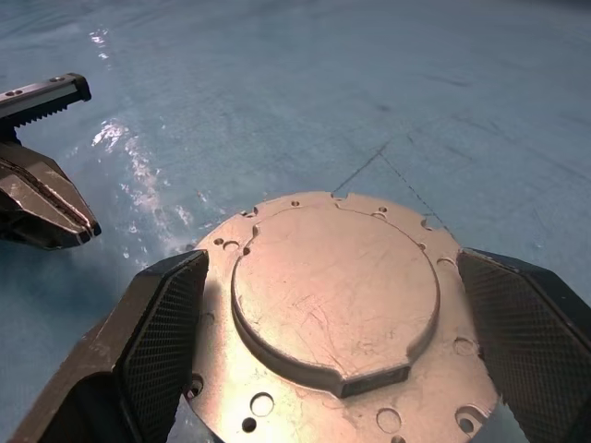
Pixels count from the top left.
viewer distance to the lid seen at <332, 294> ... 90 millimeters
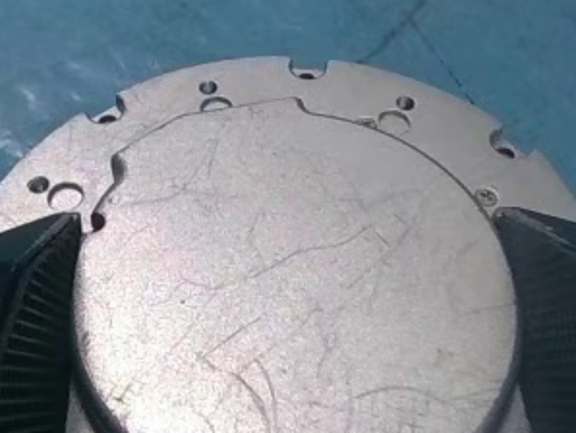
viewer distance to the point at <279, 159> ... 111 millimeters
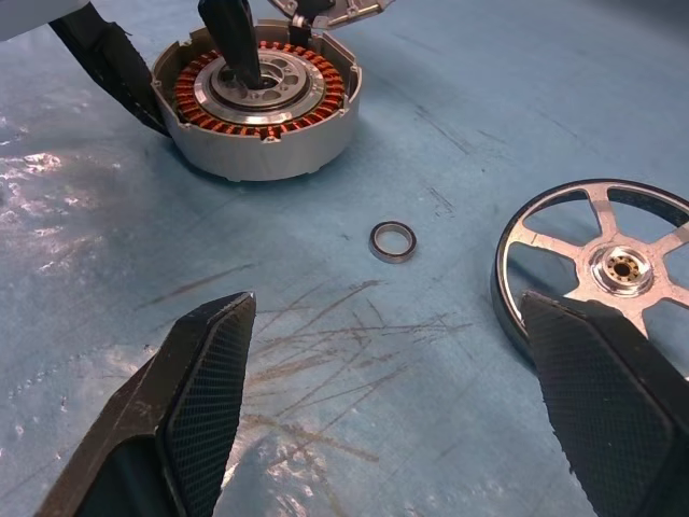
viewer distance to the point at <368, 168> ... 213 millimeters
